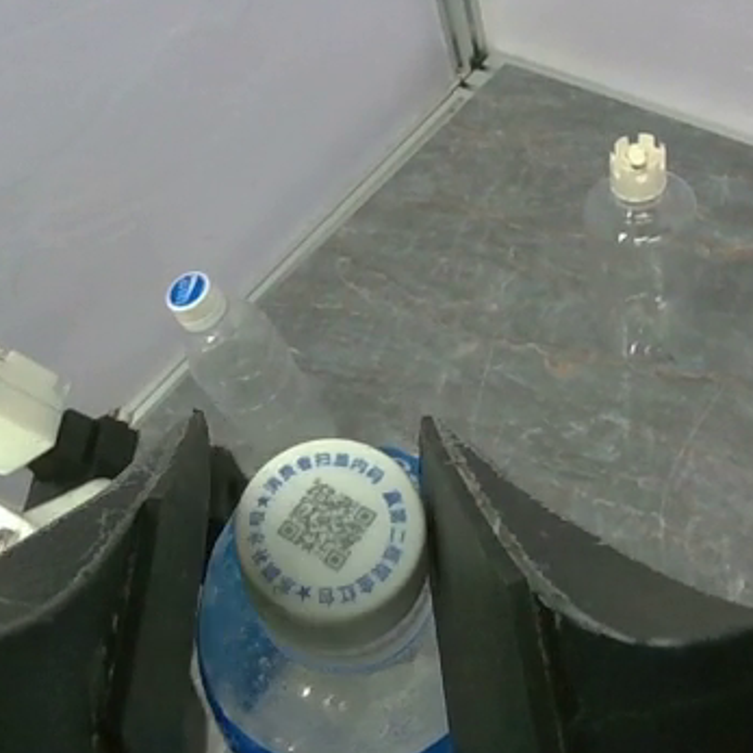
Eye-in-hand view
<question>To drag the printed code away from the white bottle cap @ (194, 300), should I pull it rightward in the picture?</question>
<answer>yes</answer>
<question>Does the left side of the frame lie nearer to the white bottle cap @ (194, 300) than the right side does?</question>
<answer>yes</answer>
